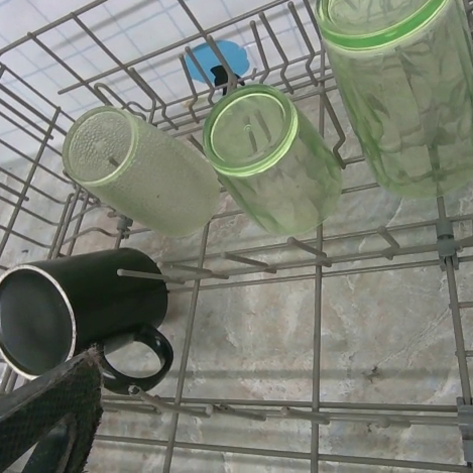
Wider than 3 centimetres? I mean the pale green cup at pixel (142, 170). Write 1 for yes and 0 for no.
1

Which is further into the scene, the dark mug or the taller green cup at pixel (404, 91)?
The dark mug

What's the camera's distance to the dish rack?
Approx. 30.0 centimetres

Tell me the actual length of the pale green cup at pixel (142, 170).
Approx. 12.9 centimetres

